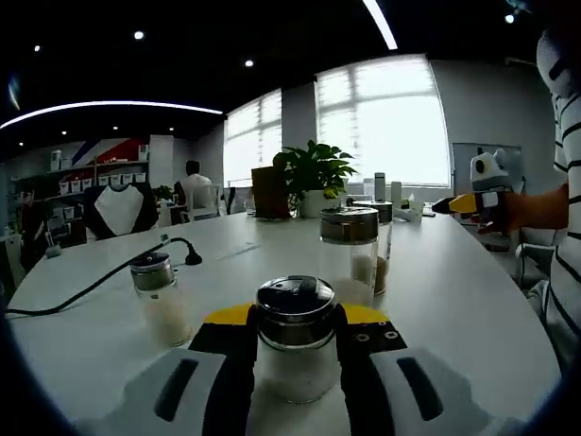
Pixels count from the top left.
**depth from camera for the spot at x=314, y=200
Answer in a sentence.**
The distance from the camera to the spot at x=314, y=200 is 0.880 meters.

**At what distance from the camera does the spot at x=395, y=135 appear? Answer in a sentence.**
Looking through the camera, the spot at x=395, y=135 is about 2.016 meters away.

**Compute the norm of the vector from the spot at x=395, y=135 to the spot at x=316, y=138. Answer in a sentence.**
The vector from the spot at x=395, y=135 to the spot at x=316, y=138 has a length of 1.110 meters.

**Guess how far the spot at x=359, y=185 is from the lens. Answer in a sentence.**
The spot at x=359, y=185 lies at roughly 2.425 meters from the camera.

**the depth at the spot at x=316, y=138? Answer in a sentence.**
The depth of the spot at x=316, y=138 is 2.665 meters.

